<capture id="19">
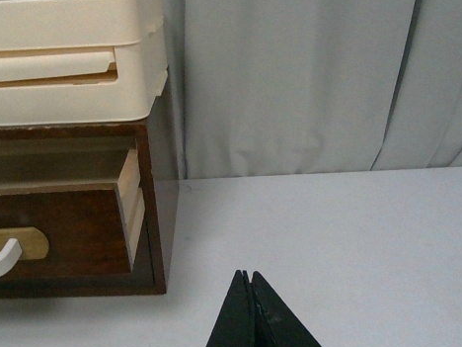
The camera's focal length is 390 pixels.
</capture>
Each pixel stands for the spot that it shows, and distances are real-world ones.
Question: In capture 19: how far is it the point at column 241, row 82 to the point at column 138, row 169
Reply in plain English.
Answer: Just about 31cm.

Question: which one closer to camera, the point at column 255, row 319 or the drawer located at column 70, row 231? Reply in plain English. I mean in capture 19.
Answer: It looks like the point at column 255, row 319 is nearer.

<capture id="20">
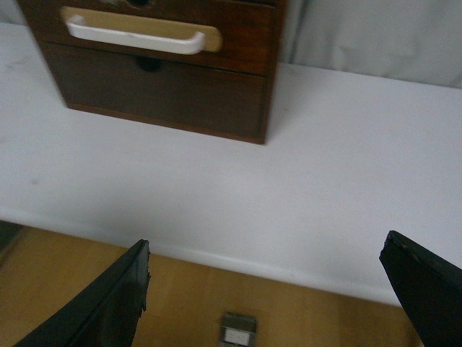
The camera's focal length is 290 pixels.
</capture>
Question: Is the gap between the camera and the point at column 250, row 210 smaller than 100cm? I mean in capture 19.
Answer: Yep.

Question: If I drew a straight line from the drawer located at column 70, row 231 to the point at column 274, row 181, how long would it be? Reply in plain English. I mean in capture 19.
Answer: About 48cm apart.

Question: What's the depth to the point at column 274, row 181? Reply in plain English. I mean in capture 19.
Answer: Close to 73cm.

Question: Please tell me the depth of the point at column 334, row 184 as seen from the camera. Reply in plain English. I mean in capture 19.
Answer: Its depth is about 72cm.

